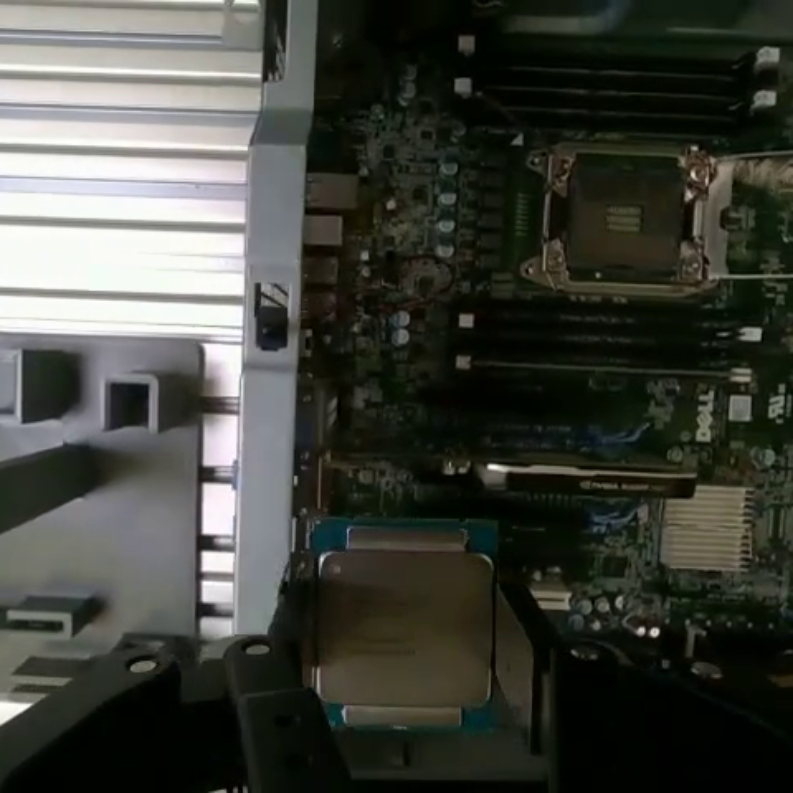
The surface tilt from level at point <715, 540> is 7 deg.
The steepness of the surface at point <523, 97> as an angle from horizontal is 6 deg.
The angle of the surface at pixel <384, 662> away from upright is 89 deg.
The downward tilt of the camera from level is 87 deg.
